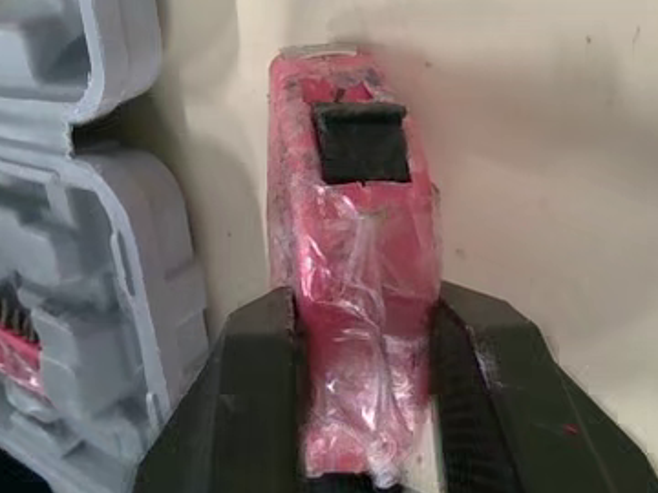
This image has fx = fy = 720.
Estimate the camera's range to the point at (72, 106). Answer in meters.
0.15 meters
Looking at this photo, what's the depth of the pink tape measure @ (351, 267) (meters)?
0.09 meters
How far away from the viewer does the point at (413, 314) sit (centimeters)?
9 centimeters
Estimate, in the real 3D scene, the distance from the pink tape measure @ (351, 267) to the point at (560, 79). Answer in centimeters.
4 centimeters
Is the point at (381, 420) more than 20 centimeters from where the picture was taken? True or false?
false
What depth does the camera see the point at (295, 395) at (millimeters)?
68 millimeters
